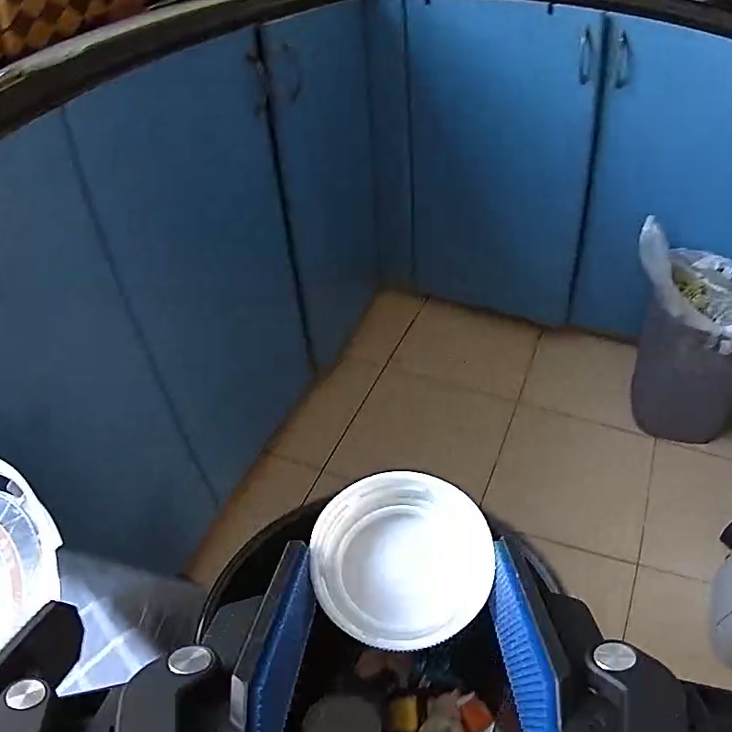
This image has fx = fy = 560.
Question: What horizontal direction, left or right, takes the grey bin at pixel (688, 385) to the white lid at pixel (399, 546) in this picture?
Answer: Left

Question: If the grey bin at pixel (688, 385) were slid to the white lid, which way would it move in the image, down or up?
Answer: Down

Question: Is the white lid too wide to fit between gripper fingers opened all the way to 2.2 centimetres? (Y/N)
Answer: Y

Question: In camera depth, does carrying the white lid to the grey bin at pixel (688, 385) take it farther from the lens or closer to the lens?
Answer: Farther

